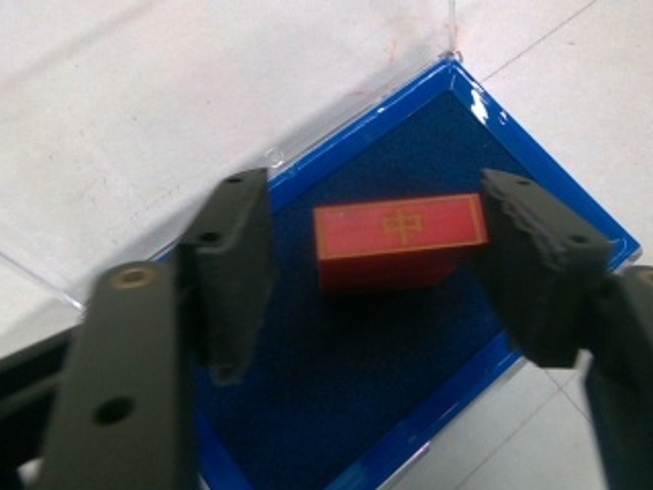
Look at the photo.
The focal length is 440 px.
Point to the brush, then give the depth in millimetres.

This photo doesn't show any brush.

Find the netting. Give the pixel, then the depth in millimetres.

I can't find the netting in this picture.

which is nearer, the point at (549, 437) or the point at (617, 197)

the point at (549, 437)

